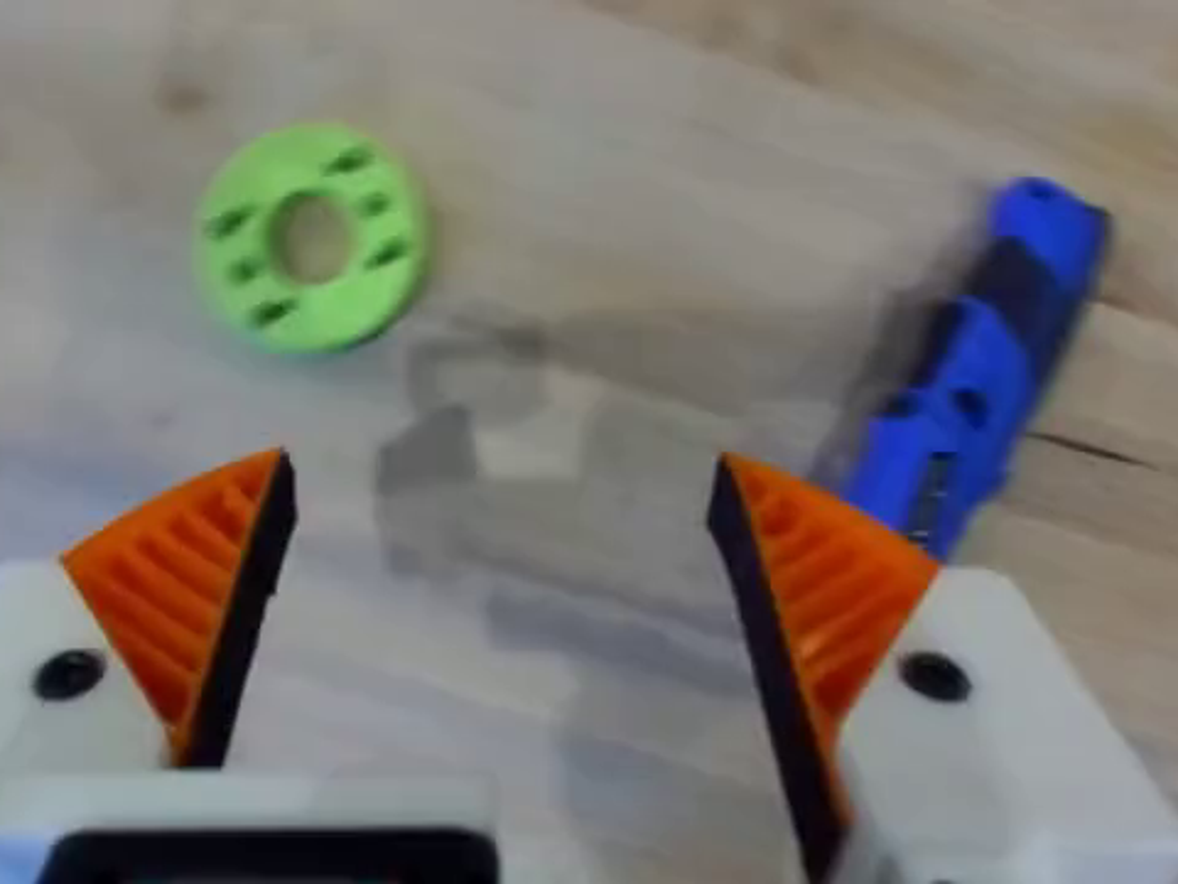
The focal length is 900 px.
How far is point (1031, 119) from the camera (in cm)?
36.6
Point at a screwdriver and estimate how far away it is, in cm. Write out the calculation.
Location: (968, 369)
Edges: (929, 332), (1042, 397)
Size in the image = sqrt((1042 - 929)**2 + (397 - 332)**2) = 130 px
Physical size ~ 4.7 cm
Distance = focal length * physical size / size in the image = 900 * 4.7 / 130 = 32.5 cm
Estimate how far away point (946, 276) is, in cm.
37.2
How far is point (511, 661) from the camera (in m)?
0.39
